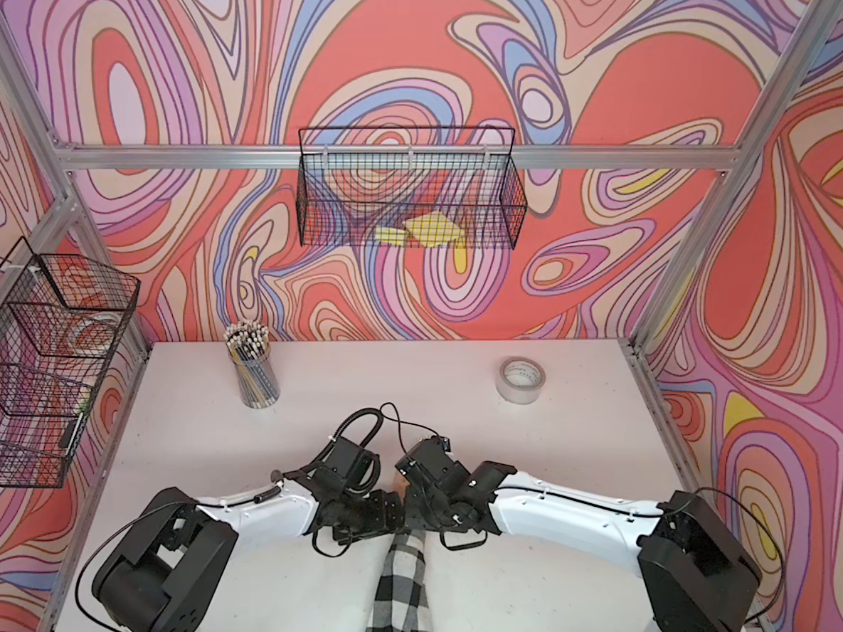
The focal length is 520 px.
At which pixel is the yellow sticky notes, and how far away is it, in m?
(432, 228), 0.926 m
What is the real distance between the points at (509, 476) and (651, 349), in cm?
81.7
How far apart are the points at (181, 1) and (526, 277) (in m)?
0.797
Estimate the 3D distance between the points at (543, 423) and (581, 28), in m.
0.696
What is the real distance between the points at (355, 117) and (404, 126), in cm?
8.7
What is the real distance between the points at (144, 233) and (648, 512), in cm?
100.1
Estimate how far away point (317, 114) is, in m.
0.889
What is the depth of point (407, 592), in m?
0.818
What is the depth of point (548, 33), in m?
0.803
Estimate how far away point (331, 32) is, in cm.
79.9
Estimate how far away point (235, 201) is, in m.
1.000
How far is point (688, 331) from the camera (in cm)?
109.7
